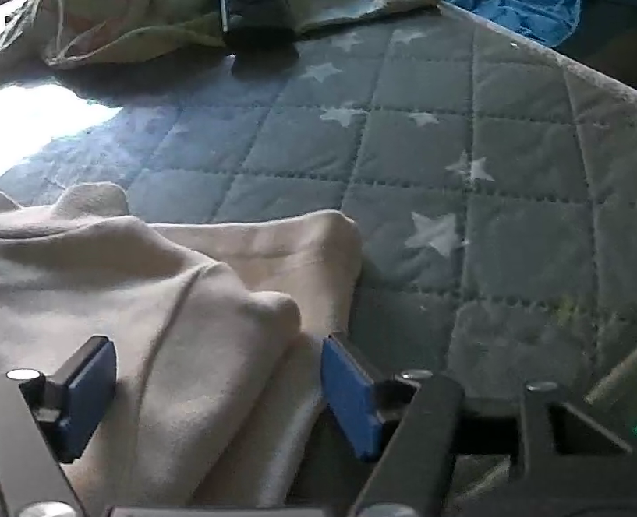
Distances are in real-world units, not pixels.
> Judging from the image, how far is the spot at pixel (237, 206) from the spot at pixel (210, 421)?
12.4 cm
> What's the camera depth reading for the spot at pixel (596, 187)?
22.2 cm
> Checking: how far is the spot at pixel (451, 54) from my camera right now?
31.0 cm
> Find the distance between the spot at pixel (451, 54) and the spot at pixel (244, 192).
15.1 cm
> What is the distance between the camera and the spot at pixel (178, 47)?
36.1 cm
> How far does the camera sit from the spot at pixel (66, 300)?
17.9 cm
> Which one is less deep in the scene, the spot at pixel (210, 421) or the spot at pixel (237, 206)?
the spot at pixel (210, 421)
